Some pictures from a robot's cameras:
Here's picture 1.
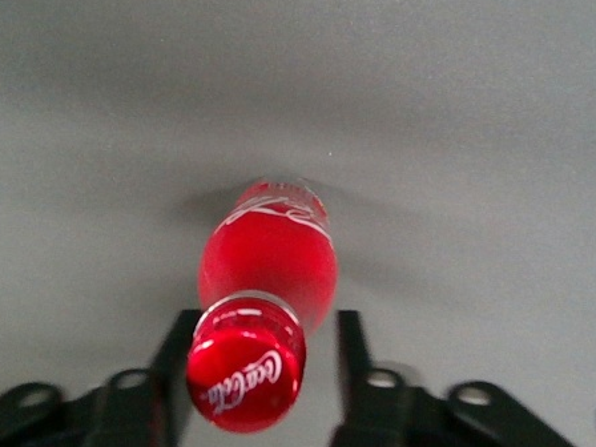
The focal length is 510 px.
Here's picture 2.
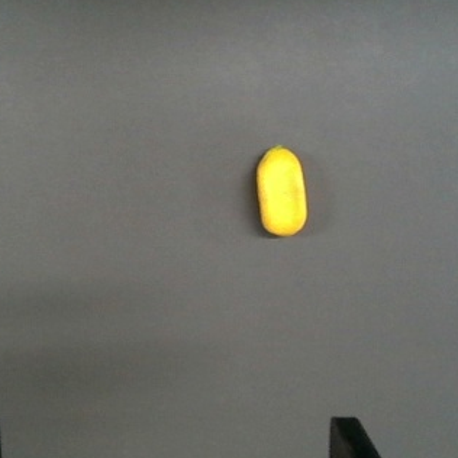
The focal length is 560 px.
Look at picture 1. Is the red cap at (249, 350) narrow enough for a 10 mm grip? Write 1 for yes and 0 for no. 0
